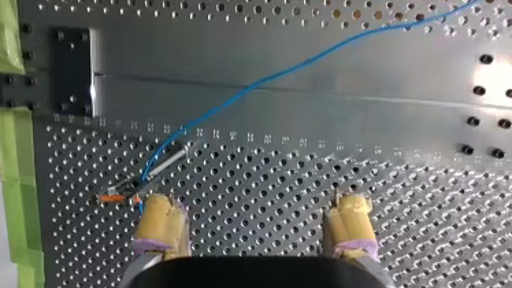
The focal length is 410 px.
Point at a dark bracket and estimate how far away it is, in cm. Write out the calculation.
Location: (70, 70)
Endpoints: (69, 27), (72, 113)
Span in the image = √((72 - 69)² + (113 - 27)²) = 86 px
Real span ≈ 9.8 cm
Depth = focal length · real span / span in the image = 410 · 9.8 / 86 = 46.7 cm
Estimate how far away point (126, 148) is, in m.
0.496
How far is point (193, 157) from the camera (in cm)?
48.4
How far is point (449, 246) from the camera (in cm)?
45.5
